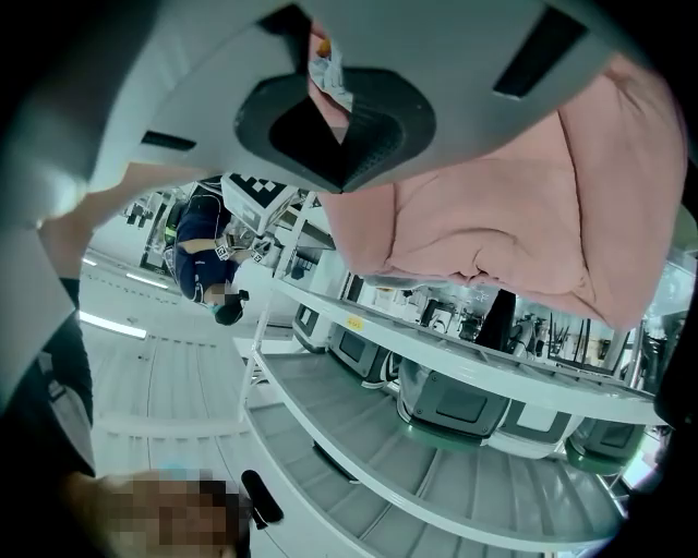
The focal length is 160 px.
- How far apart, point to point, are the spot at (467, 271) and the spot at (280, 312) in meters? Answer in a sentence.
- The distance separating the spot at (467, 271) and the spot at (280, 312) is roughly 4.672 m.
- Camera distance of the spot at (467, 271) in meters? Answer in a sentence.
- From the look of it, the spot at (467, 271) is 0.263 m from the camera.
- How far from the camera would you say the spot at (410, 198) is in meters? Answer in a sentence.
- The estimated depth of the spot at (410, 198) from the camera is 0.307 m.
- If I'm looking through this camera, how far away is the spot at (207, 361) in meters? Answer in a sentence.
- The camera's distance to the spot at (207, 361) comes out to 2.078 m.
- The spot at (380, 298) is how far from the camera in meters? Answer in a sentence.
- The camera is separated from the spot at (380, 298) by 3.229 m.
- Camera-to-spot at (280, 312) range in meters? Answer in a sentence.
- From where the picture was taken, the spot at (280, 312) is about 4.342 m away.
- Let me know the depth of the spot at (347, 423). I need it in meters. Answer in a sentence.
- Looking through the camera, the spot at (347, 423) is about 0.530 m away.
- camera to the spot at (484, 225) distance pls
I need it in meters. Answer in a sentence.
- Looking through the camera, the spot at (484, 225) is about 0.212 m away.
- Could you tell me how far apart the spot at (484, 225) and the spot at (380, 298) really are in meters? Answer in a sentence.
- The Euclidean distance from the spot at (484, 225) to the spot at (380, 298) measures 3.090 m.
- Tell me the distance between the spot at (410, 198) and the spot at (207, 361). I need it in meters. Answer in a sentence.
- The distance from the spot at (410, 198) to the spot at (207, 361) is 3.399 m.
